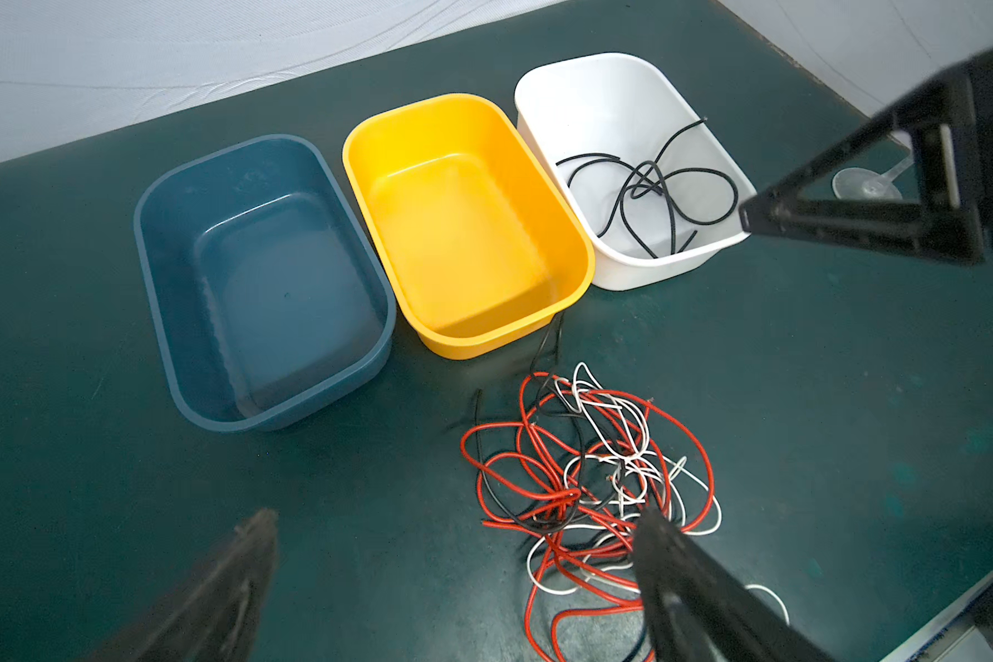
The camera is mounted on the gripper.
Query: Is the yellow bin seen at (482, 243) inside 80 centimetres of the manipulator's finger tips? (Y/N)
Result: Y
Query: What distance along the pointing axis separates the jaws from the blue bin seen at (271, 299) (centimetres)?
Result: 26.1 centimetres more.
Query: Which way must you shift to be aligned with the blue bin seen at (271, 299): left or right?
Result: My answer: left.
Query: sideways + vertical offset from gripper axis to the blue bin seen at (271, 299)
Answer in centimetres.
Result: Move the gripper 17.1 centimetres left and 5.2 centimetres down.
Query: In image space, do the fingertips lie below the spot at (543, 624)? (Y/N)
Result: N.
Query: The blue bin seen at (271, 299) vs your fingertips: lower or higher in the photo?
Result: The blue bin seen at (271, 299) is higher in the photo.
